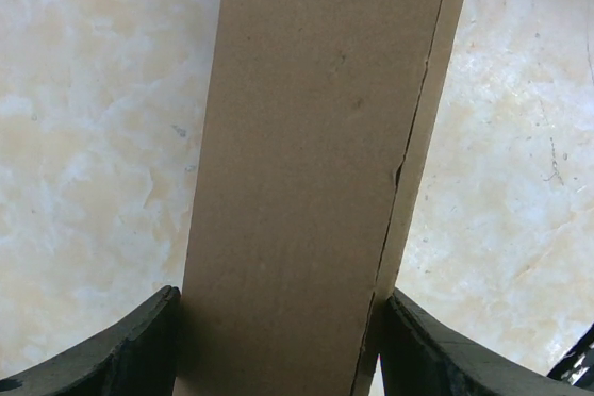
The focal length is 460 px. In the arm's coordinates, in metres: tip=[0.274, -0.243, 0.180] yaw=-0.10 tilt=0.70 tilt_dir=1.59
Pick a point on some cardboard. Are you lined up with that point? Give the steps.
Cardboard: pixel (333, 51)
Where the gripper would land if lowered vertically: (279, 300)
Error right in the image ≈ 0.014 m
Error up in the image ≈ 0.067 m
Image right, in the arm's axes = (cos(yaw), sin(yaw)) = (cos(-0.10), sin(-0.10)) = (0.995, -0.100)
Image up, in the arm's axes = (-sin(yaw), cos(yaw)) = (0.100, 0.995)
Move = error right × image right + error up × image up = 0.014 × (0.995, -0.100) + 0.067 × (0.100, 0.995) = (0.021, 0.065) m
Target = tip + move = (0.274, -0.243) + (0.021, 0.065) = (0.295, -0.178) m
Distance to move = √(0.021² + 0.065²) = 0.068 m
Lined up (within 0.02 m)? 0.068 ≥ 0.02, so no
